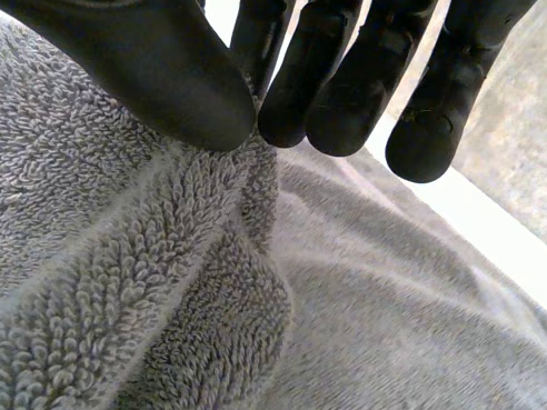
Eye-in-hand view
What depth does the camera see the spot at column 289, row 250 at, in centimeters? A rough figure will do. The distance from the camera to the spot at column 289, row 250 is 26 cm.
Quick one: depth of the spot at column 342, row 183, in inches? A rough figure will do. Relative to the camera, the spot at column 342, row 183 sits at a depth of 14 in.
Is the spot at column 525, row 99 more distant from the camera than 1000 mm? no
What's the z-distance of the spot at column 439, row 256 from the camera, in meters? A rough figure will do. The range from the camera to the spot at column 439, row 256 is 0.33 m.
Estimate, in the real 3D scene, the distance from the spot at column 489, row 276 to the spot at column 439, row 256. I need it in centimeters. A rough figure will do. The Euclidean distance from the spot at column 489, row 276 to the spot at column 439, row 256 measures 6 cm.
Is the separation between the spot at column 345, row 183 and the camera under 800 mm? yes
